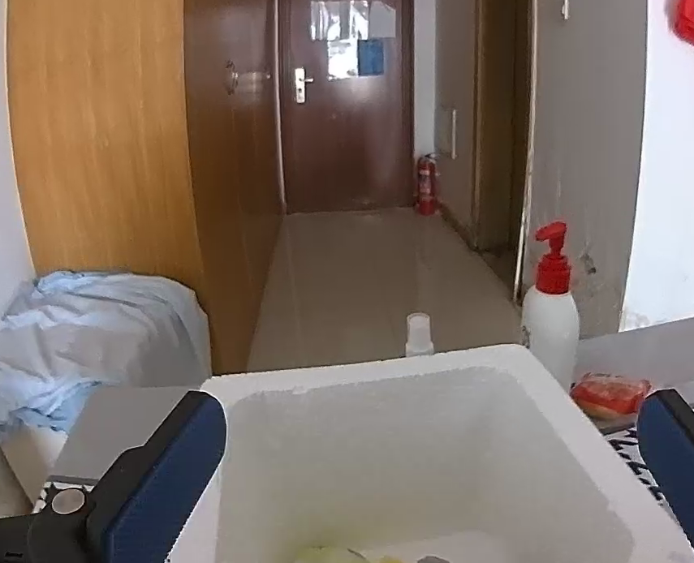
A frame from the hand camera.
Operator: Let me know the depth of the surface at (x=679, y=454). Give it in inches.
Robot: 3.1 inches.
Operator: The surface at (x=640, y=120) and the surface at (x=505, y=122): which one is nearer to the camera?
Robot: The surface at (x=640, y=120).
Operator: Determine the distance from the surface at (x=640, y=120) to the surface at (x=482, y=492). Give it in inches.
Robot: 51.7 inches.
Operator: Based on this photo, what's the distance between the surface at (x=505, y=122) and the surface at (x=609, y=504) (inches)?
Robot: 107.7 inches.
